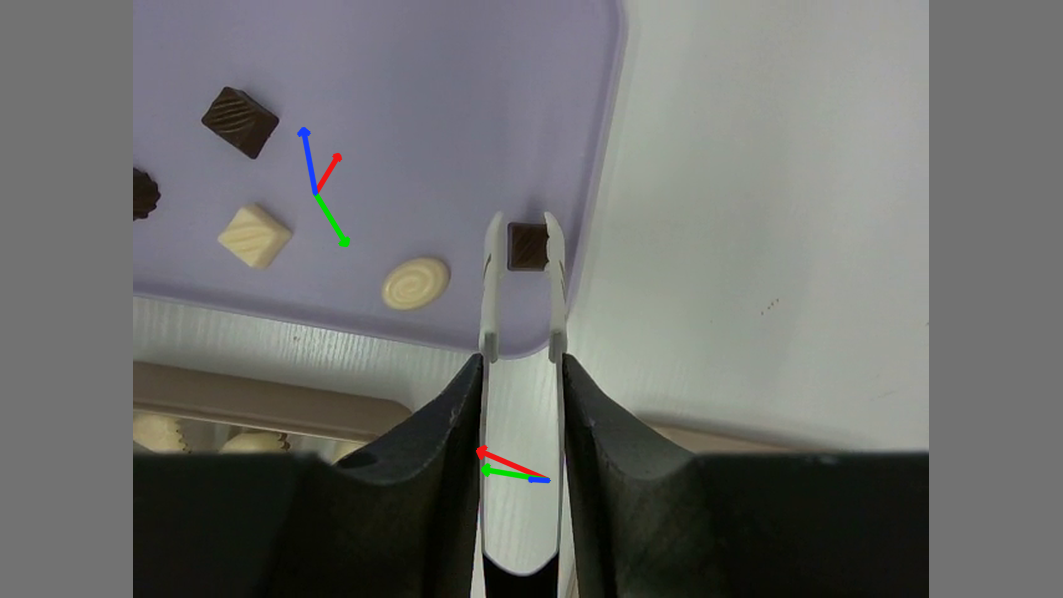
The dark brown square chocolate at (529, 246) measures 2.1cm across.
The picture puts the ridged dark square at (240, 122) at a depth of 25.0cm.
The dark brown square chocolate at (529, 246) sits 26.9cm from the camera.
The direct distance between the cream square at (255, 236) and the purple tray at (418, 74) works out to 12.4cm.
